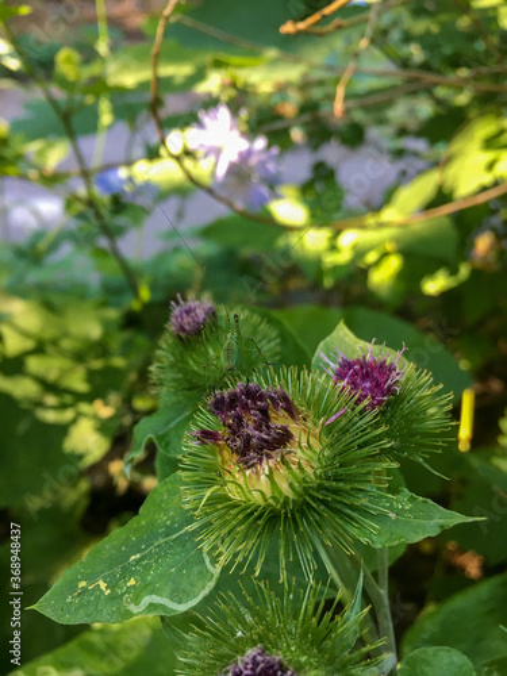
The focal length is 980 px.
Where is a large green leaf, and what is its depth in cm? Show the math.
Pixel: (137, 568)
Edges: (53, 618), (191, 536)
Span in pixels = sqrt((191 - 53)^2 + (618 - 536)^2) = 161 px
Actual span: about 2.8 cm
Depth = focal length * actual span / span in pixels = 980 * 2.8 / 161 = 17.0 cm
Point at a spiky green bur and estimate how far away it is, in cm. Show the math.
Pixel: (283, 468)
Edges: (183, 495), (388, 441)
Span in pixels = sqrt((388 - 183)^2 + (495 - 441)^2) = 212 px
Actual span: about 3.7 cm
Depth = focal length * actual span / span in pixels = 980 * 3.7 / 212 = 17.1 cm
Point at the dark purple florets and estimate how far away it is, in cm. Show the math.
Pixel: (250, 422)
Edges: (192, 433), (296, 419)
Span in pixels = sqrt((296 - 192)^2 + (433 - 419)^2) = 105 px
Actual span: about 1.8 cm
Depth = focal length * actual span / span in pixels = 980 * 1.8 / 105 = 16.8 cm
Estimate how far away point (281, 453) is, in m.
0.168
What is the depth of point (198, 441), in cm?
17.2
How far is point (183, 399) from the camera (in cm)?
20.5
